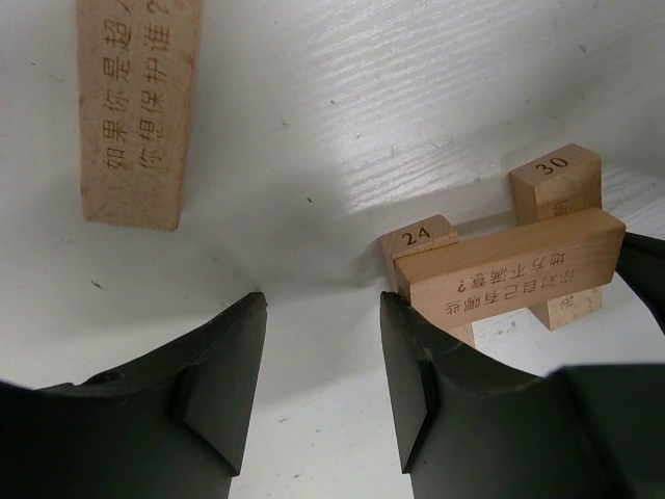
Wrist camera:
The camera defines the axes x right, y down, z forward. What's the position of the tower relative to it in centimetres?
(5.5, -0.1, 12.7)
